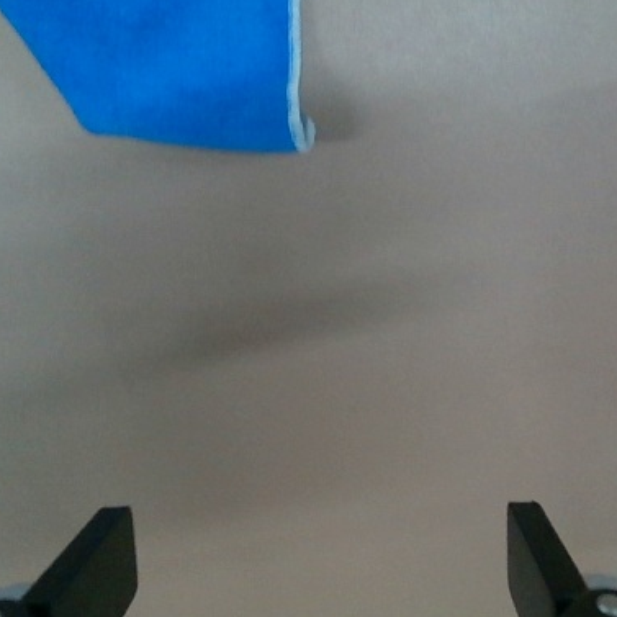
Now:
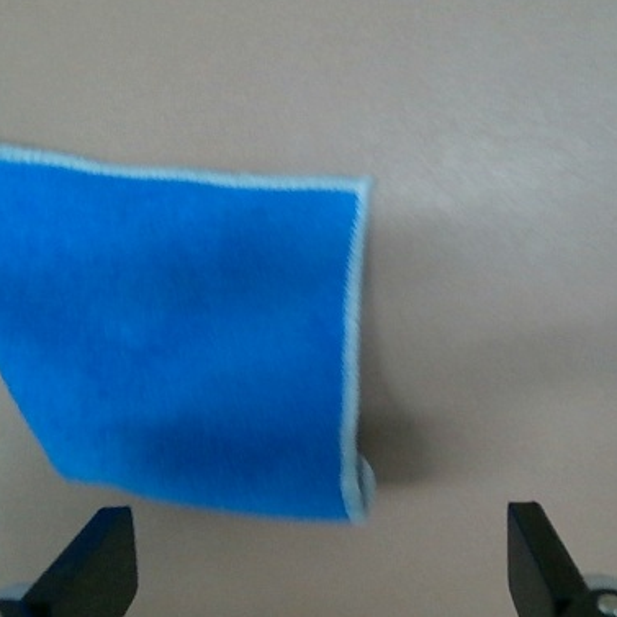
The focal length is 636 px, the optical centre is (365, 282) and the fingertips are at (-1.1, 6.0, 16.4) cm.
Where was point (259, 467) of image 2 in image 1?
[230, 114]
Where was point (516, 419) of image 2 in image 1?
[420, 86]
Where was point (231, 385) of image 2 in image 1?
[206, 52]
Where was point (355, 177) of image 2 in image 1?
out of view
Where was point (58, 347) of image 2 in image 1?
[73, 23]
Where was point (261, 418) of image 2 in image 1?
[229, 77]
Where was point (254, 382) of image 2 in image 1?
[223, 50]
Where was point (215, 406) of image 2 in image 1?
[195, 69]
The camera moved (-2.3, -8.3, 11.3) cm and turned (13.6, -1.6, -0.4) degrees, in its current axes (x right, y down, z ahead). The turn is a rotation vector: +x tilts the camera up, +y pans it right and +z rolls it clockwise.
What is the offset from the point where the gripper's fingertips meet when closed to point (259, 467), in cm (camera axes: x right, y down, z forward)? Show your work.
Match in image 1: (230, 114)
Lens distortion: small
Corrected for the turn = (230, 114) rotated by (-13.6, 1.6, 0.4) degrees = (253, 268)
Shift in y = 268 - 467 = -199 px
Pixels from centre = 268 - 282 = -14 px
Depth = (focal length * move down - pixels from centre * move ahead) / shift = (636 * (-8.3) - (-14) * 11.3) / (-199) = (-5278.8 - (-158.2)) / (-199) = -5120.6 / (-199) = 25.7 cm
Right of the camera = (x - centre x) * depth / focal length = (259 - 365) * 25.7 / 636 = -4.3 cm
Down from the camera = (y - centre y) * depth / focal length = (467 - 282) * 25.7 / 636 = 7.5 cm
From the fingertips = (right, down, depth) - fingertips = (-4.3, 7.5, 25.7) - (-1.1, 6.0, 16.4) = (-3.2, 1.5, 9.3) cm
Between the fingers? no
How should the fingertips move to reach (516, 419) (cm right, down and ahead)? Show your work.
Match in image 1: (420, 86)
Lens distortion: small
Corrected for the turn = (420, 86) rotated by (-13.6, 1.6, 0.4) degrees = (436, 243)
Shift in y = 243 - 419 = -176 px
Pixels from centre = 243 - 282 = -39 px
Depth = (focal length * move down - pixels from centre * move ahead) / shift = (636 * (-8.3) - (-39) * 11.3) / (-176) = (-5278.8 - (-440.7)) / (-176) = -4838.1 / (-176) = 27.5 cm
Right of the camera = (x - centre x) * depth / focal length = (516 - 365) * 27.5 / 636 = 6.5 cm
Down from the camera = (y - centre y) * depth / focal length = (419 - 282) * 27.5 / 636 = 5.9 cm
From the fingertips = (right, down, depth) - fingertips = (6.5, 5.9, 27.5) - (-1.1, 6.0, 16.4) = (7.6, -0.1, 11.1) cm
Between the fingers? no
